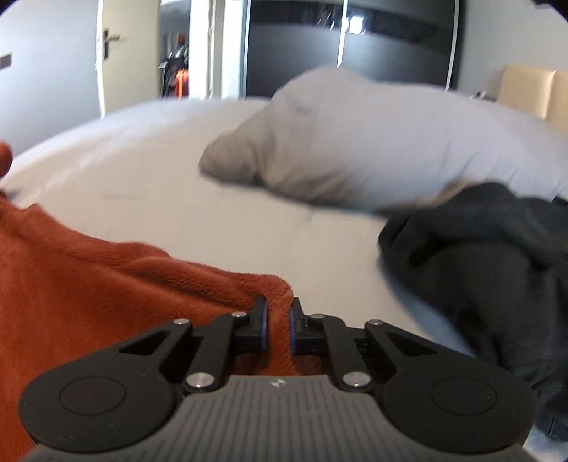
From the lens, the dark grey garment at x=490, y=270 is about 15.3 cm away.
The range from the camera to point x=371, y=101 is 37.5 cm.
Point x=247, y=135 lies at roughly 39.7 cm from the camera.
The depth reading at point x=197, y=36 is 247.0 cm.
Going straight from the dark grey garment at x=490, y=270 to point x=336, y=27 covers 212.4 cm.
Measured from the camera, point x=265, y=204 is 35.1 cm away.
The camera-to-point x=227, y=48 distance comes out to 172.5 cm.
